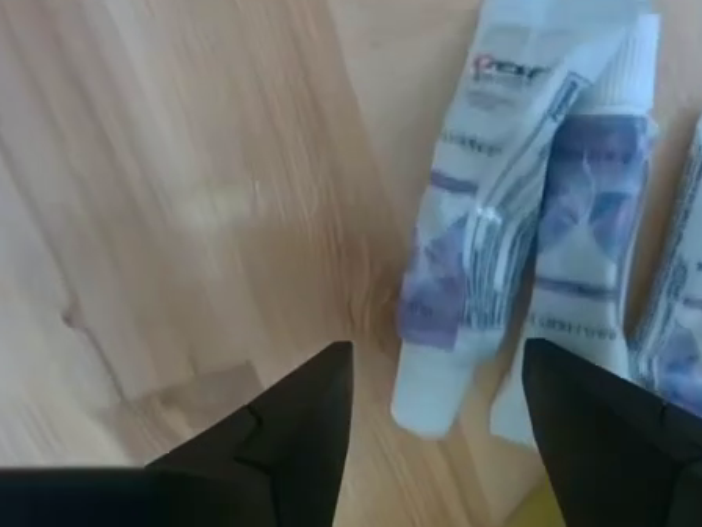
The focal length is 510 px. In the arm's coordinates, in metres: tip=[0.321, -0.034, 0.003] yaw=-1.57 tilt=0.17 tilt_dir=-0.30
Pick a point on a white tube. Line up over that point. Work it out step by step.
White tube: at (602, 146)
Going straight down, the gripper lands at: (444, 349)
Error right in the image ≈ 0.032 m
Error up in the image ≈ 0.044 m
Image right, in the arm's axes = (cos(yaw), sin(yaw)) = (cos(-1.57), sin(-1.57)) = (0.001, -1.000)
Image up, in the arm's axes = (-sin(yaw), cos(yaw)) = (1.000, 0.001)
Move = error right × image right + error up × image up = 0.032 × (0.001, -1.000) + 0.044 × (1.000, 0.001) = (0.044, -0.032) m
New position = tip + move = (0.321, -0.034) + (0.044, -0.032) = (0.365, -0.066) m
Distance to move = √(0.044² + (-0.032)²) = 0.054 m
Lined up before the move (within 0.02 m)? 0.054 ≥ 0.02, so no
